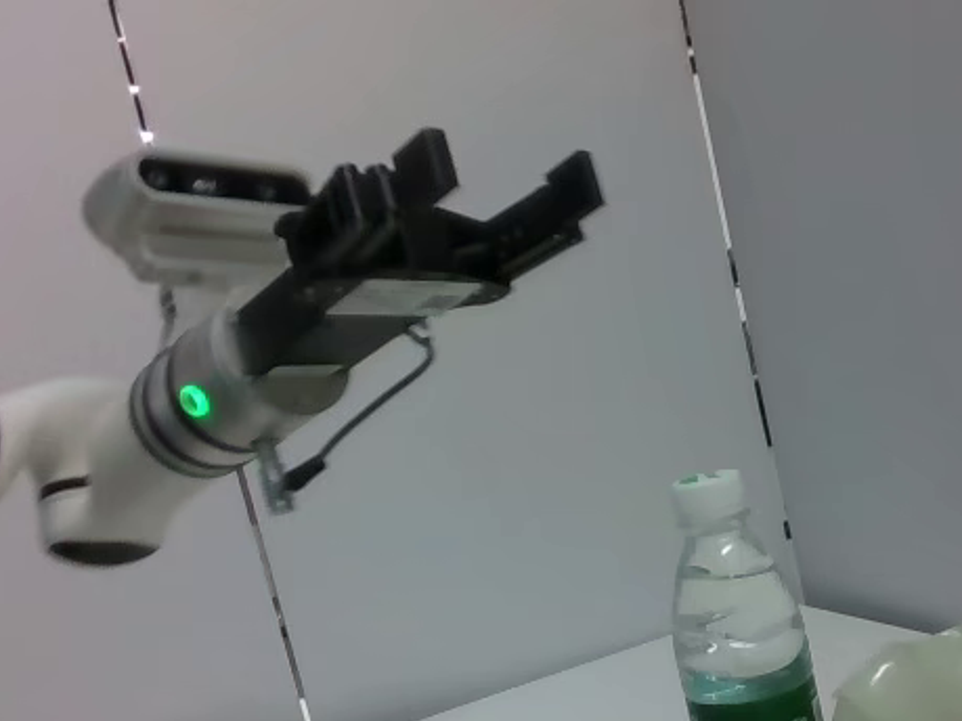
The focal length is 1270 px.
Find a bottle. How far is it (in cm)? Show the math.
Pixel: (742, 648)
Edge pixels: (684, 685), (809, 657)
Span in pixels = sqrt((809 - 684)^2 + (685 - 657)^2) = 128 px
True span ≈ 5.6 cm
Depth = focal length * true span / span in pixels = 1270 * 5.6 / 128 = 55.6 cm
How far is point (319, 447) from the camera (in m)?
0.901
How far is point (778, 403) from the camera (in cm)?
99.6
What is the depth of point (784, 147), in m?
0.887
